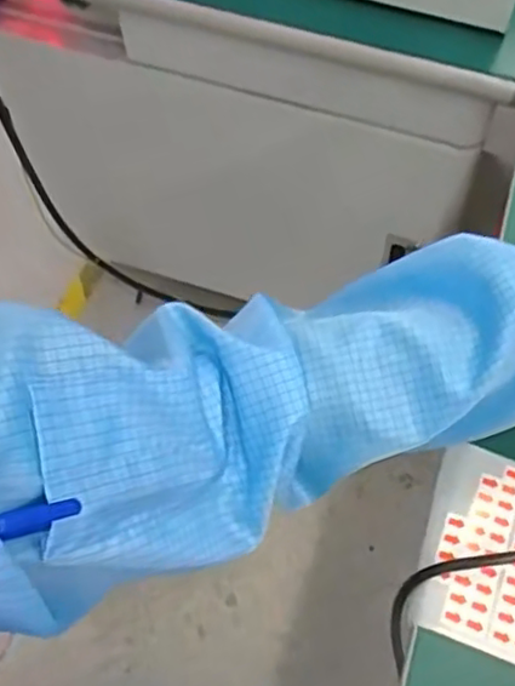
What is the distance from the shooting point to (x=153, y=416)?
1.094ft

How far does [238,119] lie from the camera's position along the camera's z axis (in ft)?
2.988

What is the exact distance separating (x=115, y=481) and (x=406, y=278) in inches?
7.66

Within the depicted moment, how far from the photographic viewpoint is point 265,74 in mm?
824

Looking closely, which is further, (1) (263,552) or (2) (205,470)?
(1) (263,552)

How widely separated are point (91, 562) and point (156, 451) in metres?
0.053

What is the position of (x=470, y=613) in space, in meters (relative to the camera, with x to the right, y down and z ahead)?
(0.116, 0.146, 0.388)

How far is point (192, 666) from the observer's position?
1061mm

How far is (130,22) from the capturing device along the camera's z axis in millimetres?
822

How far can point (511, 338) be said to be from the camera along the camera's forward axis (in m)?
0.345

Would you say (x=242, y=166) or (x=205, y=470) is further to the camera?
(x=242, y=166)

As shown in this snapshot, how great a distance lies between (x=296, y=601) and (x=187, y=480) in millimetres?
820

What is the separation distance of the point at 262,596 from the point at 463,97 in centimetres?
76.0

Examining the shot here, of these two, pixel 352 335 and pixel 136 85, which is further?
pixel 136 85

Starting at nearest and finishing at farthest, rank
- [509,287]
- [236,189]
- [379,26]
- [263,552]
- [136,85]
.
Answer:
[509,287]
[379,26]
[136,85]
[236,189]
[263,552]

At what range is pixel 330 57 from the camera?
76.0 cm

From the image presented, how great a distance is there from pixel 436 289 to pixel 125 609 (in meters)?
0.866

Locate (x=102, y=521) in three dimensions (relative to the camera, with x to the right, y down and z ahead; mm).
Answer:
(-63, 74, 312)

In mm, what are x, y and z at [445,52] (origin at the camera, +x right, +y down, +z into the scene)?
(189, -291, 711)

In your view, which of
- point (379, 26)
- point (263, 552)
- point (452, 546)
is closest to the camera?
point (452, 546)

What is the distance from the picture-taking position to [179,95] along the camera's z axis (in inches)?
36.04

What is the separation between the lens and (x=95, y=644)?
1.074m

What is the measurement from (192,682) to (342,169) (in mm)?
736
